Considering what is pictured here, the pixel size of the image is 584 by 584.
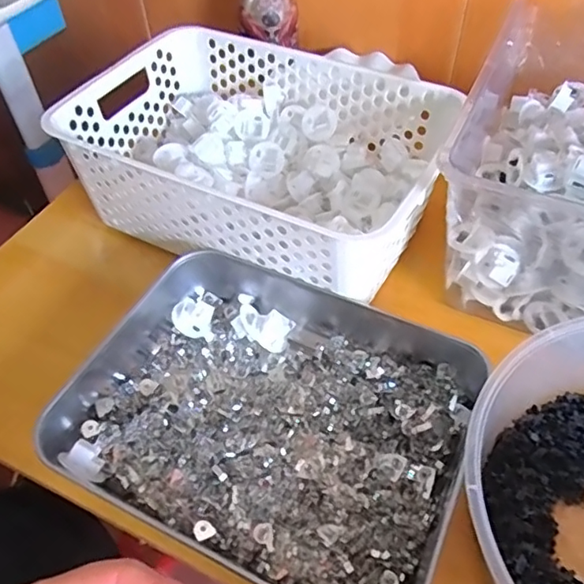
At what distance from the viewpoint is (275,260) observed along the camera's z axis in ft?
1.39

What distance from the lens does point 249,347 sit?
438 millimetres

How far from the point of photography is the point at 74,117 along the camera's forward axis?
18.90 inches

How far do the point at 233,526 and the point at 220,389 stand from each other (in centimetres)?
10.3

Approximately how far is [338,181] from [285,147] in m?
0.06

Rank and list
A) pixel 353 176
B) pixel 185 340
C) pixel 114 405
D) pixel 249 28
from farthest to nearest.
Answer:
pixel 249 28, pixel 353 176, pixel 185 340, pixel 114 405

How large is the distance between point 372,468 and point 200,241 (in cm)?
21.9

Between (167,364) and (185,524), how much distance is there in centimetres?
13.0

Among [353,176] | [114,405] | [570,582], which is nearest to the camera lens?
[570,582]

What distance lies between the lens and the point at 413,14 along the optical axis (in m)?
0.65

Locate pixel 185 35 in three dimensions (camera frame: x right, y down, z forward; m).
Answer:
(-0.104, -0.248, 0.544)

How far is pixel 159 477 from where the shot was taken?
373 mm

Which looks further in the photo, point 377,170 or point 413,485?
point 377,170

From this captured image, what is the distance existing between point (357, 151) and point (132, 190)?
0.21m

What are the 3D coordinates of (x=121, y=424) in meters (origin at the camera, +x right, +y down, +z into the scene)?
(-0.119, 0.093, 0.392)

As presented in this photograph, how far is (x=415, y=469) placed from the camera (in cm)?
36.7

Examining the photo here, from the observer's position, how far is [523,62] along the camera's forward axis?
21.54 inches

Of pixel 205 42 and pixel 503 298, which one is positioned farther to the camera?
pixel 205 42

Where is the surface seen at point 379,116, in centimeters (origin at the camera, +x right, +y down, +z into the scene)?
(8.0, -16.1, 51.5)

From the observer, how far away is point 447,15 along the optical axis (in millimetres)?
635

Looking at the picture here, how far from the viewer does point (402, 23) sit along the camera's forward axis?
670mm

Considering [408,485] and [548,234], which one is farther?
[548,234]

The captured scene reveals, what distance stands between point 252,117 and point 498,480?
14.93 inches
